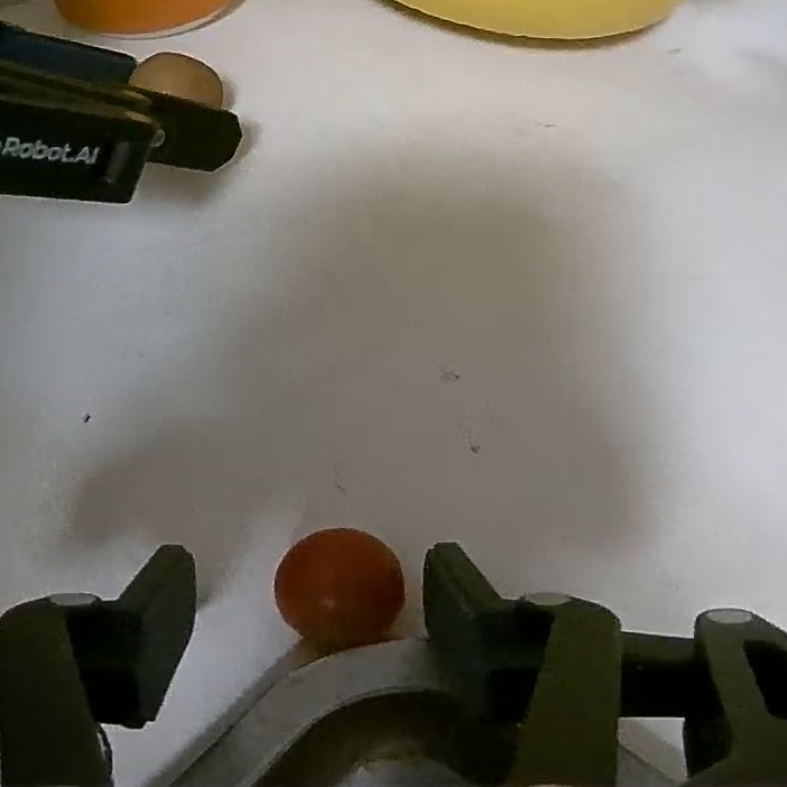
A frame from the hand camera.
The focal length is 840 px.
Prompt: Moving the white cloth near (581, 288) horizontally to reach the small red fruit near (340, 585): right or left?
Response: left

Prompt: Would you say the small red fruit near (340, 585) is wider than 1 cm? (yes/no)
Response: yes

